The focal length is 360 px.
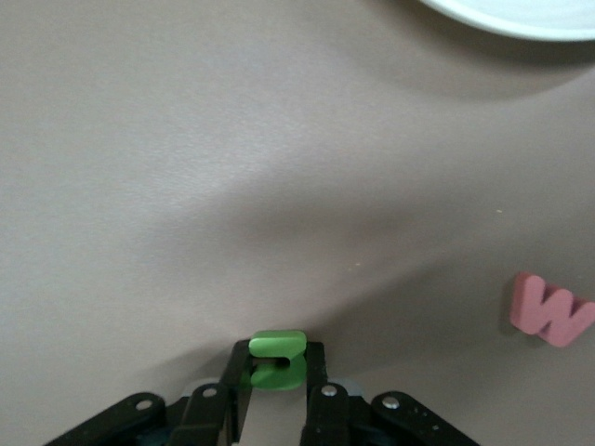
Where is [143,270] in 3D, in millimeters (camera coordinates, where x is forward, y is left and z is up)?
(152, 66, -19)

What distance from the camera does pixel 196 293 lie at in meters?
0.153

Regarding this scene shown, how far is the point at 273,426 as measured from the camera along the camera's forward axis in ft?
0.525

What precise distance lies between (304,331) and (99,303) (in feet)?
0.290

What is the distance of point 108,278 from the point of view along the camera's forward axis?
0.152 m

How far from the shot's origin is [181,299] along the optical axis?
153 millimetres

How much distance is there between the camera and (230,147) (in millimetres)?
147

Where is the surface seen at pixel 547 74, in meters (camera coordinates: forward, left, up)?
(0.147, -0.101, 0.063)

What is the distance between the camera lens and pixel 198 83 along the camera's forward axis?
14.4 cm

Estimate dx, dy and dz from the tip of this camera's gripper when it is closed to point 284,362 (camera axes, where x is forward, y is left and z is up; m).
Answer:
(-0.010, -0.003, 0.004)

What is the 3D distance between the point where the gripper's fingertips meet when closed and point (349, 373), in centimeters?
3.2

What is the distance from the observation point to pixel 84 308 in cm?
15.3

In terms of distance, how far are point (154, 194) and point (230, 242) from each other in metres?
0.037

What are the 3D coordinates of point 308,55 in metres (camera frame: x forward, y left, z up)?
(0.144, -0.003, 0.069)

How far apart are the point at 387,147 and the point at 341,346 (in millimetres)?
87

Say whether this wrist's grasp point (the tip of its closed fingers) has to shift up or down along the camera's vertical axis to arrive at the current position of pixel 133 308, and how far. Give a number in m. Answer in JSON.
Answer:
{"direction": "up", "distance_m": 0.028}

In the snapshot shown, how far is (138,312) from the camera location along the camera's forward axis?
15.3cm

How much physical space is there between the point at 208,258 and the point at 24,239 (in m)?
0.077

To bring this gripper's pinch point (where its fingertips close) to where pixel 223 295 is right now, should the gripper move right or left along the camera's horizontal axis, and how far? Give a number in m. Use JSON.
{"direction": "left", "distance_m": 0.022}

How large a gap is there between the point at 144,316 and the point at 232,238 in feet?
0.168

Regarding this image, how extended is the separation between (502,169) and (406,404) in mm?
103

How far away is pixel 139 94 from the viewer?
0.144m
